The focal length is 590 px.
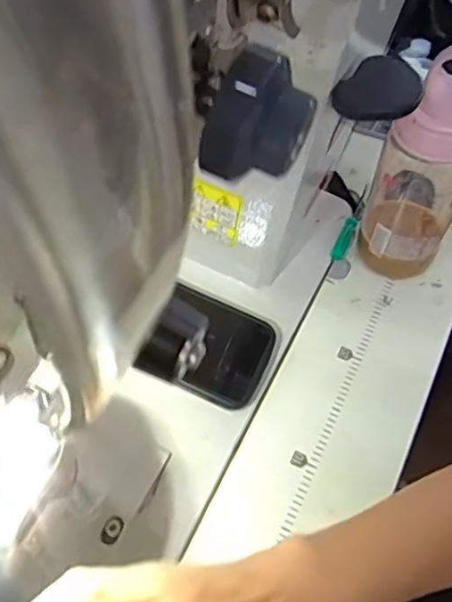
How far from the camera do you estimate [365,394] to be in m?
0.47

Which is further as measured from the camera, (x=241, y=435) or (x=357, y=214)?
(x=357, y=214)

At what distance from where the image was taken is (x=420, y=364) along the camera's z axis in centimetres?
47.7

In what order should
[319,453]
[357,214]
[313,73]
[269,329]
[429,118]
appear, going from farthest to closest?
[357,214]
[269,329]
[319,453]
[429,118]
[313,73]

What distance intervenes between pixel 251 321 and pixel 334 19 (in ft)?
0.81

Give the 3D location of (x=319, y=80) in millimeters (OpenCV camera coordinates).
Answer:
(52, -124, 333)

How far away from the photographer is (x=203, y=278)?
20.02 inches

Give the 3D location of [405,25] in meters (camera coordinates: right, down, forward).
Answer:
(0.321, -0.495, 1.071)

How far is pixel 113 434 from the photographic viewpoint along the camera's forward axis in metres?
0.42

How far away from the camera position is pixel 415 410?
462mm

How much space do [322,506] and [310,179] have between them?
31.3 cm

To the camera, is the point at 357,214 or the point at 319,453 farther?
the point at 357,214

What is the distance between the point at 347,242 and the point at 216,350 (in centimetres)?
16.8

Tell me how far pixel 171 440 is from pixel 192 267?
15.3 cm

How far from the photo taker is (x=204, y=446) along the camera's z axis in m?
0.44

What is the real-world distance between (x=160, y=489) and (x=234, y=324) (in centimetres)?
14.3

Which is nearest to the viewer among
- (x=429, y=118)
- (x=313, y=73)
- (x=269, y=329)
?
(x=313, y=73)

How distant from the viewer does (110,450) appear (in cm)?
41.3

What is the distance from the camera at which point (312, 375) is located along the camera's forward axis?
1.560 feet

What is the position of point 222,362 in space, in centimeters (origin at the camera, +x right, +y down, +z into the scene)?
(-0.3, 4.9, 46.1)

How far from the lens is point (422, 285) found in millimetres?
521

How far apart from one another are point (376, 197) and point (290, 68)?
251 millimetres

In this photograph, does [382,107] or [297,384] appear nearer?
[382,107]
